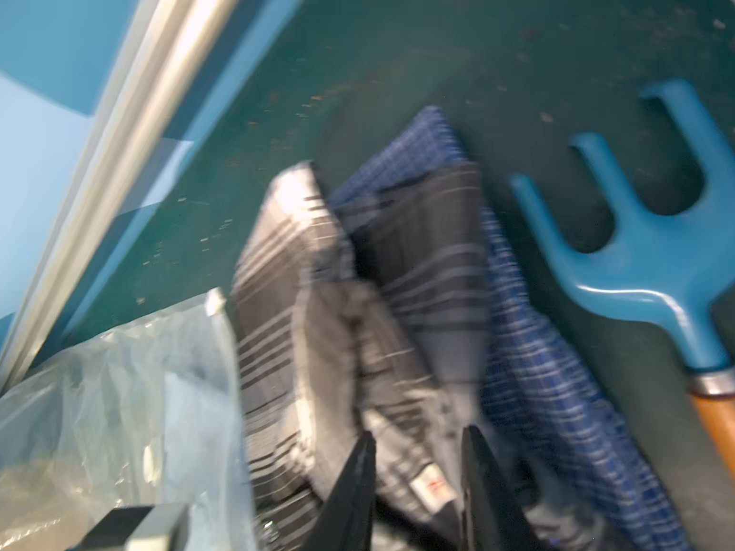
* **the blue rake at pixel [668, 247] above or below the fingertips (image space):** Above.
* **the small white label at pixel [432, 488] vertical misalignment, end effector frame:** Down: 4.5 cm.
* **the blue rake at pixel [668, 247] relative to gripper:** Right: 9.8 cm, then up: 4.1 cm, then forward: 5.7 cm.
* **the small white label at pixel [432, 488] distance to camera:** 13.3 cm.
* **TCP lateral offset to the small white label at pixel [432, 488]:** Right: 0.6 cm.
